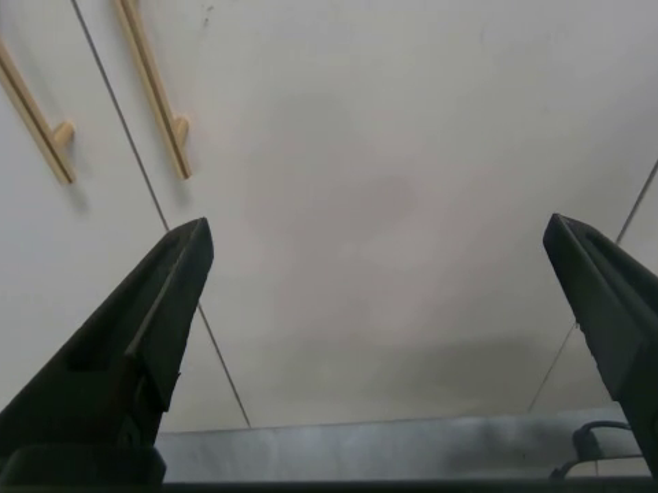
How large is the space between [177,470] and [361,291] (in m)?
0.524

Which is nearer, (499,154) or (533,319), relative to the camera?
(499,154)

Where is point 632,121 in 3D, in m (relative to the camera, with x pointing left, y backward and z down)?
(-0.203, -0.287, -0.084)

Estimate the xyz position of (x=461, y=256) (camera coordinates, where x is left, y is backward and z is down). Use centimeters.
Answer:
(-11.1, -37.2, 0.9)

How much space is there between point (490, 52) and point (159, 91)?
192 mm

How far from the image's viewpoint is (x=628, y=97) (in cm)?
27.5

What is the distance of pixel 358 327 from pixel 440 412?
0.243 metres

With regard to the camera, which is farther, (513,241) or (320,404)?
(320,404)

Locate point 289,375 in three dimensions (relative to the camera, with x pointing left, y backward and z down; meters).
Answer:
(0.044, -0.498, 0.145)

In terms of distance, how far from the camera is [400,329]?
0.442m

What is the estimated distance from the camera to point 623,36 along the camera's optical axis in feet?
0.813

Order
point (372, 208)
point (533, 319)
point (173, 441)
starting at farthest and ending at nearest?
point (173, 441), point (533, 319), point (372, 208)

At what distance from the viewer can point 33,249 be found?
0.348 meters

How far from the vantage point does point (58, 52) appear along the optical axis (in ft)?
0.807

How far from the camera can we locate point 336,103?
0.271 meters

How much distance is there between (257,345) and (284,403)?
0.132m

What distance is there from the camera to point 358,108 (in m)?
0.275

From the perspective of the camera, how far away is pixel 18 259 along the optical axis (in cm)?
35.4

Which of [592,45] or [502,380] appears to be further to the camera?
[502,380]

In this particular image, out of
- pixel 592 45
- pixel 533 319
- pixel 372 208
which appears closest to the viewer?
pixel 592 45

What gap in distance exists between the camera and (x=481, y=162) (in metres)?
0.306

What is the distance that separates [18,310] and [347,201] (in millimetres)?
309

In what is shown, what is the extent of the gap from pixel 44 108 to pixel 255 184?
13.1cm
